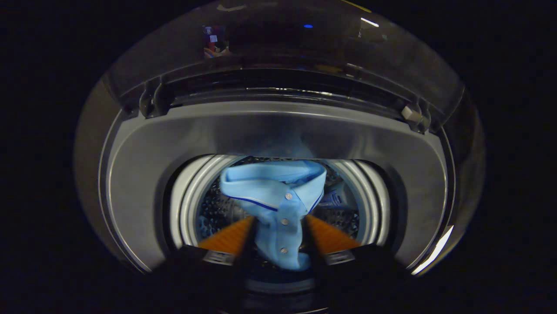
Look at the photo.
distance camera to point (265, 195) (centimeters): 13.9
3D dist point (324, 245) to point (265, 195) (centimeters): 8.1
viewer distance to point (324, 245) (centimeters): 8.7
